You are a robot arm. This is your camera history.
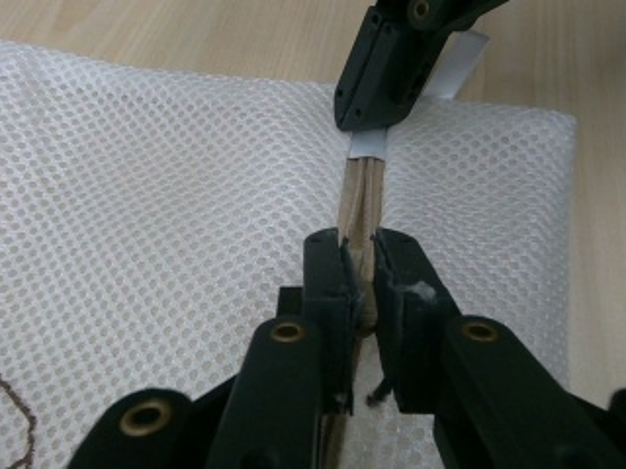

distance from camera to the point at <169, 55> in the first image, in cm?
The point at <169, 55> in the first image sits about 18.0 centimeters away.
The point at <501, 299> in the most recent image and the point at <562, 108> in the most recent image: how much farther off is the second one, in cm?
Looks like 3.4 centimeters.
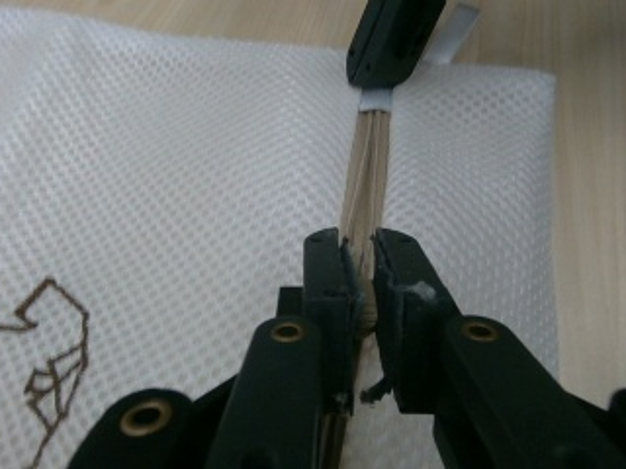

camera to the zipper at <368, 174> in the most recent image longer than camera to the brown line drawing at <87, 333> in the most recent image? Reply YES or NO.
YES
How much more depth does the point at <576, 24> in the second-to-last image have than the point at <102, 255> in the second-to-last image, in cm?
Just about 3.8 centimeters.
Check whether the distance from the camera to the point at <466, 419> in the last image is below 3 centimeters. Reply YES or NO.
NO
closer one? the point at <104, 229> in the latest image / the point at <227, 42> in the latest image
The point at <104, 229> in the latest image is closer.
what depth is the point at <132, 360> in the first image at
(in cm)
Around 12.7 centimeters.
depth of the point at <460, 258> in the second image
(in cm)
14.2 centimeters.
